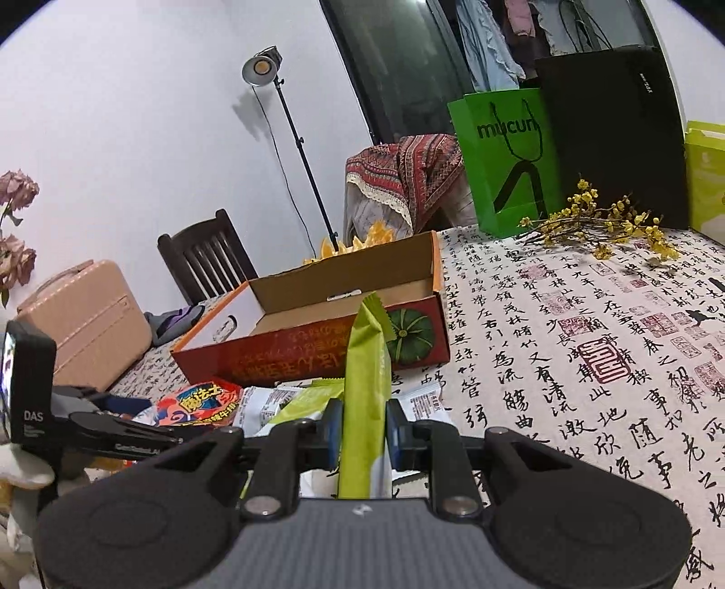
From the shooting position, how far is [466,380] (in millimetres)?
279

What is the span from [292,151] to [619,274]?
1.765 metres

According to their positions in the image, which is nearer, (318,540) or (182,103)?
(318,540)

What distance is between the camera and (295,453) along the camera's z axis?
0.080 metres

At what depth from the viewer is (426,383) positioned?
0.295 metres

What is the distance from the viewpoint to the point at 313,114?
161.5cm

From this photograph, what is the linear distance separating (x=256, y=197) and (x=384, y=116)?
920 millimetres

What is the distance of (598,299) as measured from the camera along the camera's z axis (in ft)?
1.010

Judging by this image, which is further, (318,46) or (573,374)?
(318,46)

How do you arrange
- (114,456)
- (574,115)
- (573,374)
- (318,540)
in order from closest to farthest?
1. (318,540)
2. (114,456)
3. (573,374)
4. (574,115)

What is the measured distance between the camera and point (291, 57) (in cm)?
146.5

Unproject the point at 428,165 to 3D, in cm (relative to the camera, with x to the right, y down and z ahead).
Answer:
(22.9, -56.8, 107.3)

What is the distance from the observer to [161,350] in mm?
633

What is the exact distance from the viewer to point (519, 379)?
0.836 ft

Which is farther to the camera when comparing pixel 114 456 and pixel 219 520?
pixel 114 456

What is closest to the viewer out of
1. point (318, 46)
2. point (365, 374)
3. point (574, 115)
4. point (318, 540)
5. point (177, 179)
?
point (318, 540)

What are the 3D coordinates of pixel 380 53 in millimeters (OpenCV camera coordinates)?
(102, -1668, 1551)

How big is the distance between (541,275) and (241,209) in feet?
4.612

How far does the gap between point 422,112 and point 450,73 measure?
0.328 m

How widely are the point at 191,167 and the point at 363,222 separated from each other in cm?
74.2

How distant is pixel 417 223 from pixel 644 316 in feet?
3.264

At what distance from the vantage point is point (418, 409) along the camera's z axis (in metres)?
0.248

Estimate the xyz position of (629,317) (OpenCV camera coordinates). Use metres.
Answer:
(0.267, -0.010, 0.260)
